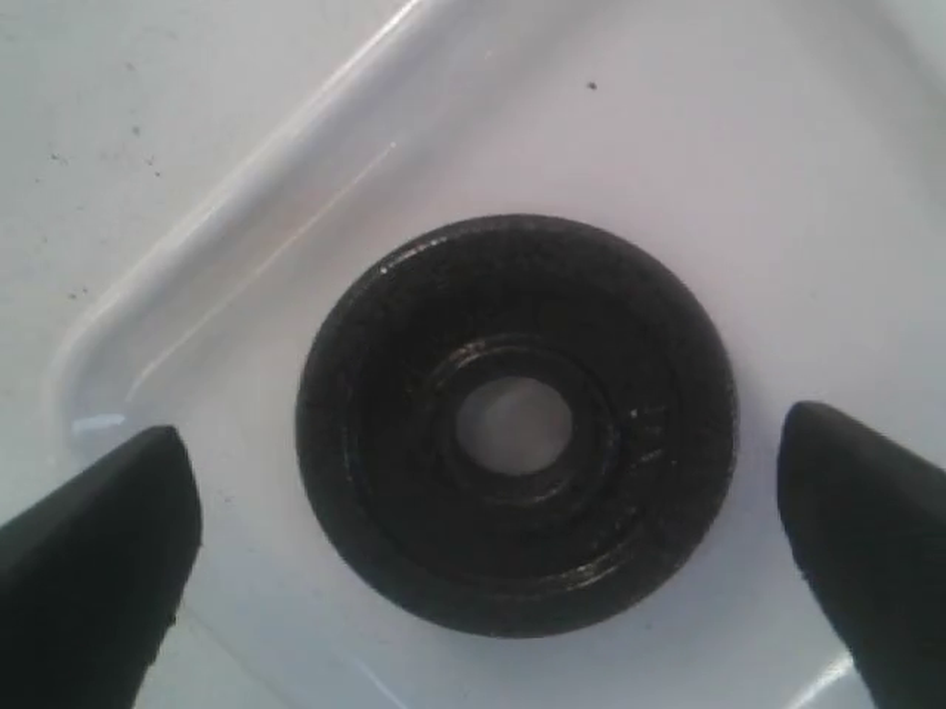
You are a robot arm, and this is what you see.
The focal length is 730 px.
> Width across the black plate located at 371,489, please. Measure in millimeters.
Approx. 89 mm.
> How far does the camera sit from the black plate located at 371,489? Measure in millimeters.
Approx. 150 mm.
